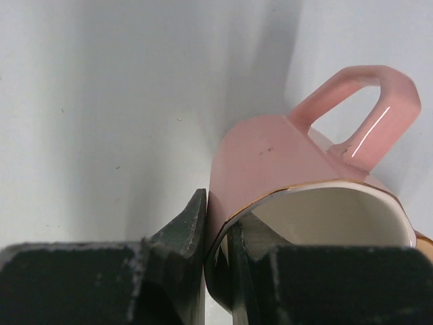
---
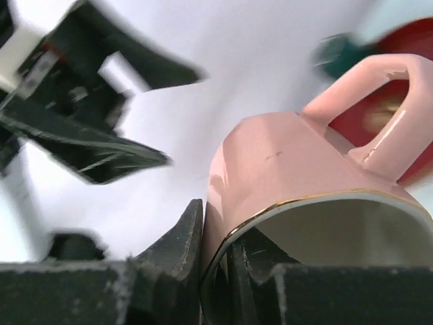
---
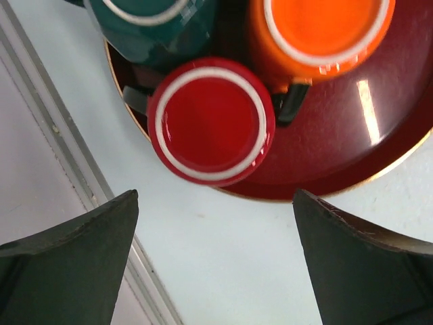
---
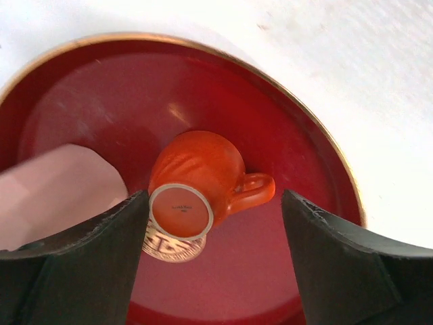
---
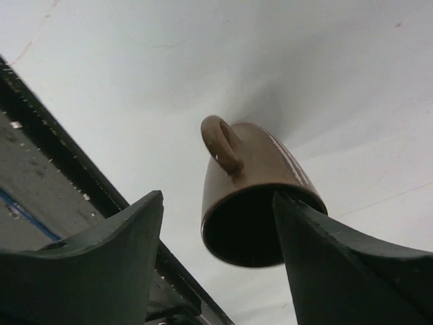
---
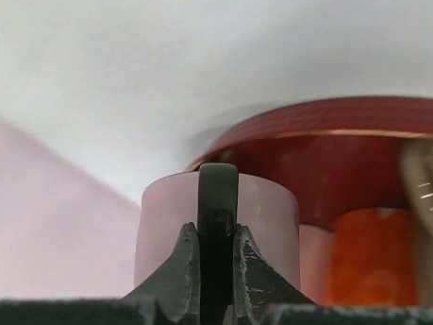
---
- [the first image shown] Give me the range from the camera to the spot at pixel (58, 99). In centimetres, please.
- It's 18.3 centimetres away.
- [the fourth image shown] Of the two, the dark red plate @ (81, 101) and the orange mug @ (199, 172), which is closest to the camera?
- The orange mug is closer.
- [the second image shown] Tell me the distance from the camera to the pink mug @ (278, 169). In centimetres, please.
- That's 11.4 centimetres.
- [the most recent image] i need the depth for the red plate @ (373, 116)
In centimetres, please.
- Estimated at 15.1 centimetres.
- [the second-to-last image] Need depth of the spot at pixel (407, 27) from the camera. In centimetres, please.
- Somewhere near 16.5 centimetres.
